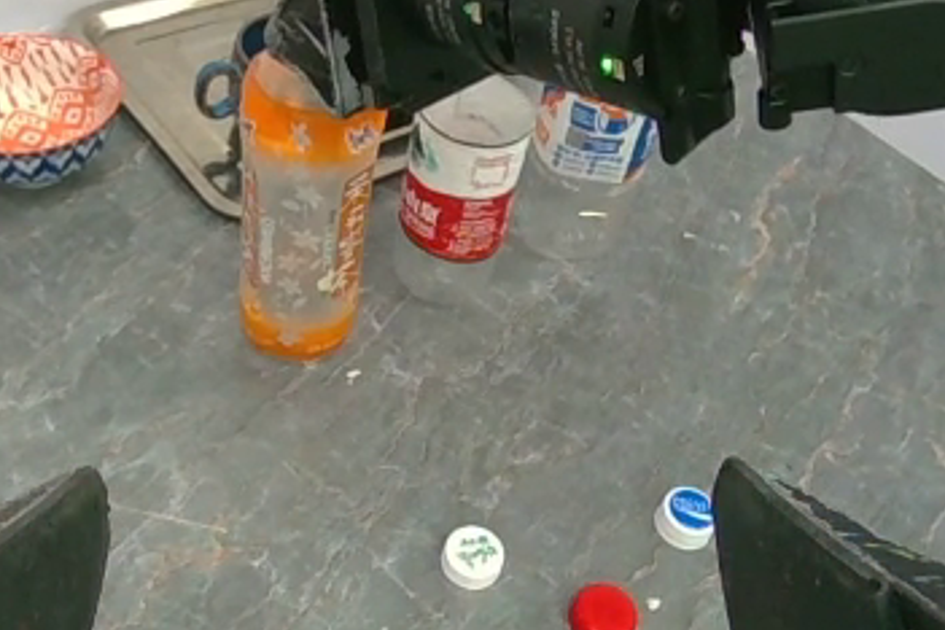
Want the bottle at <308, 154> closer to the image centre? Push it from which side, right or left?
left
In a list sorted by decreasing x-coordinate, would an object exactly at the image centre come before or after the bottle at <308, 154>?
before
